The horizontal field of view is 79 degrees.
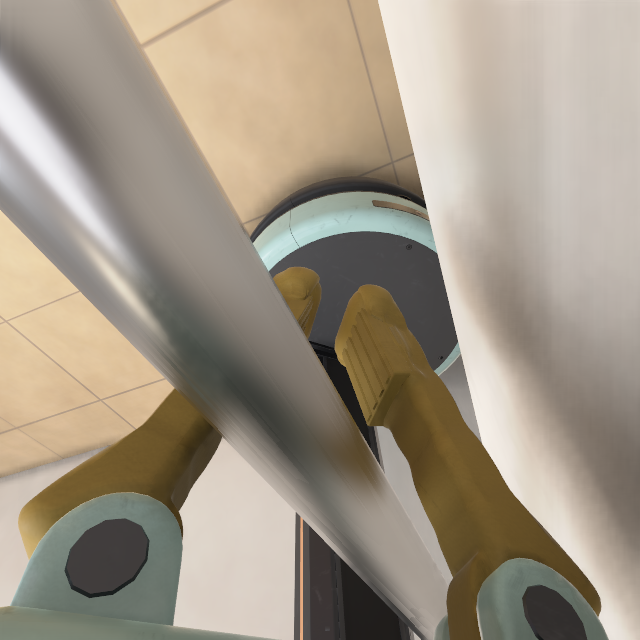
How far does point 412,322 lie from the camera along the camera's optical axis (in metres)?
0.647

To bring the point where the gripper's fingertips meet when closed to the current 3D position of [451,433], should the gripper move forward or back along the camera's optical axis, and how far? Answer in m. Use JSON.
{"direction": "back", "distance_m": 0.047}

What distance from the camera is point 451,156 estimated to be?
10.7cm

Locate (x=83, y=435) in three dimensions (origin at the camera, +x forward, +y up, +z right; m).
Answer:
(1.137, -0.342, -0.699)

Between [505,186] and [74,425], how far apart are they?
1313mm

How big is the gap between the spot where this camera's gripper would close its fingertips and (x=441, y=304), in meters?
0.528

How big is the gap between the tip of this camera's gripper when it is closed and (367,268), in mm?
454

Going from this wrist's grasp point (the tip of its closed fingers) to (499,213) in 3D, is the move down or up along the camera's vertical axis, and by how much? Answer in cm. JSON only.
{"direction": "up", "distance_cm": 2.0}

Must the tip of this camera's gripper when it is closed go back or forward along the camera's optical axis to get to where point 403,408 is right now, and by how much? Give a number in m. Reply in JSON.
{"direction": "back", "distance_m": 0.035}

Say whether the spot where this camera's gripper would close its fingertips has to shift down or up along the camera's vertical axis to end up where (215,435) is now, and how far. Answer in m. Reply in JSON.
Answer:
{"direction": "down", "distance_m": 0.027}

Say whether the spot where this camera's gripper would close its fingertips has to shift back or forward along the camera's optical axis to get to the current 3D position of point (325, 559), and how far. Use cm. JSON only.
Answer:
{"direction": "forward", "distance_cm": 28.4}

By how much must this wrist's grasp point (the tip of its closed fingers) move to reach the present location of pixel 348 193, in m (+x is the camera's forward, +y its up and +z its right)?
(0.443, 0.187, 0.040)

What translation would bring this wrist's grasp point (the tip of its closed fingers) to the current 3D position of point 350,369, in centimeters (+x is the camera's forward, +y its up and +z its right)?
(-1.2, -1.9, 0.7)

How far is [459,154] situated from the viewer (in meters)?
0.098

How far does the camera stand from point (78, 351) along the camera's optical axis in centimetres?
92.9

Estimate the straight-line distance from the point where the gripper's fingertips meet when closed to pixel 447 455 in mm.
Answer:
66

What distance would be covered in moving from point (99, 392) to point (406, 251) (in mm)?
898

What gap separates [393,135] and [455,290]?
1.833 feet

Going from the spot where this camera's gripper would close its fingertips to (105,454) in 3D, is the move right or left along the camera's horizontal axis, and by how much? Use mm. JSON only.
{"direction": "left", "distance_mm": 38}

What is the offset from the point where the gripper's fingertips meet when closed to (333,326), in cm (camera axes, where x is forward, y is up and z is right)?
(51.1, -1.4, 2.0)
